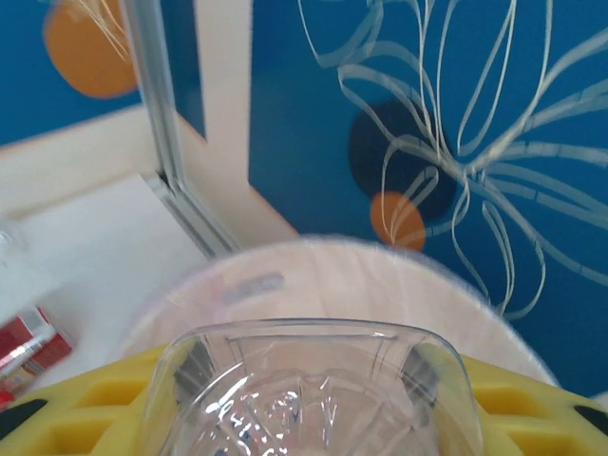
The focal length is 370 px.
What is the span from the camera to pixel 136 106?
61.4 cm

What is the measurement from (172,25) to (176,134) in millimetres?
202

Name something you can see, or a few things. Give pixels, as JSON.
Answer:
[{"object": "clear bottle", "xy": [313, 375]}]

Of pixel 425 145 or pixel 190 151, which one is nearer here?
pixel 425 145

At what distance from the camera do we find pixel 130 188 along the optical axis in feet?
2.19

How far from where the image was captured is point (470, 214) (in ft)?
0.89

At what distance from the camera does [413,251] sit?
1.092 ft

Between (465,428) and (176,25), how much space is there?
55.5cm

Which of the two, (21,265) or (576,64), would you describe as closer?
(576,64)

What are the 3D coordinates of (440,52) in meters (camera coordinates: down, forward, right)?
(-0.111, 0.234, 0.087)

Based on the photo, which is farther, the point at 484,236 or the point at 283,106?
the point at 283,106

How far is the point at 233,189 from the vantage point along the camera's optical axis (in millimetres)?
587

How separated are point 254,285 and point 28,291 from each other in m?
0.44

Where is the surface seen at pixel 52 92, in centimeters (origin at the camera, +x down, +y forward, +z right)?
(-18.9, 51.7, -34.9)

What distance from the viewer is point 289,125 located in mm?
393

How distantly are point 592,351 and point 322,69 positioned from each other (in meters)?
0.29

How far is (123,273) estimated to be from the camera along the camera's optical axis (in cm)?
55.9

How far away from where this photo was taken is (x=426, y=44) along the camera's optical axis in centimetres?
23.9
